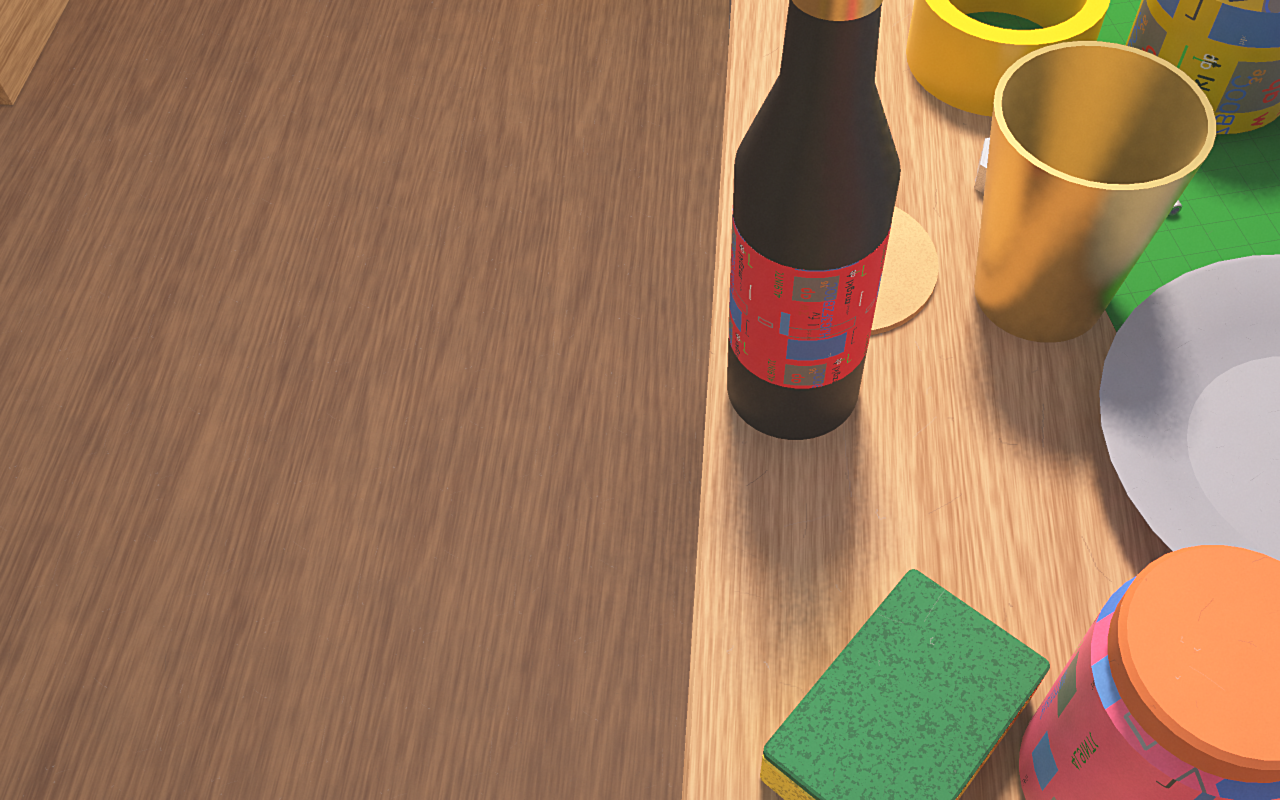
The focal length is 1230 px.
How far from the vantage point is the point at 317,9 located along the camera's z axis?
85.13 inches

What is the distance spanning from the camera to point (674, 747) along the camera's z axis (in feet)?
4.567

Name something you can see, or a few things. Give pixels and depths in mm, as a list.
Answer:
- sponge [905, 704]: 438 mm

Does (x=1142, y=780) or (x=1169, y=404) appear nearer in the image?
(x=1142, y=780)

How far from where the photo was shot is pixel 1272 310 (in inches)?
21.85

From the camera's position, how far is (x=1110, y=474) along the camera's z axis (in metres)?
0.526

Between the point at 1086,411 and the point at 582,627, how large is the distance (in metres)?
1.009

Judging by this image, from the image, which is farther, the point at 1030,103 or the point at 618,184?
the point at 618,184

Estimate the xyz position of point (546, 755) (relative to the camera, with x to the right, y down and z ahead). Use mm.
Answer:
(-106, 404, 1393)

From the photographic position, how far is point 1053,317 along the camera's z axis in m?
0.547

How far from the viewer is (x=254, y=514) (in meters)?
1.586

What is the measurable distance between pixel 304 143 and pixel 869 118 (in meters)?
1.709

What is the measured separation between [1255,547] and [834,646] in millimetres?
177

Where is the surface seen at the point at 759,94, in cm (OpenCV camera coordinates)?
(6.5, -16.6, 66.8)

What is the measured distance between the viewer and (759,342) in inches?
19.43

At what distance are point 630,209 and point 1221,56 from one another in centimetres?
131.1

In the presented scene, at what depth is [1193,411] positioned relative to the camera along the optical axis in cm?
53.7

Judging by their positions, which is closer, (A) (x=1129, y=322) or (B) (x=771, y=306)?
(B) (x=771, y=306)
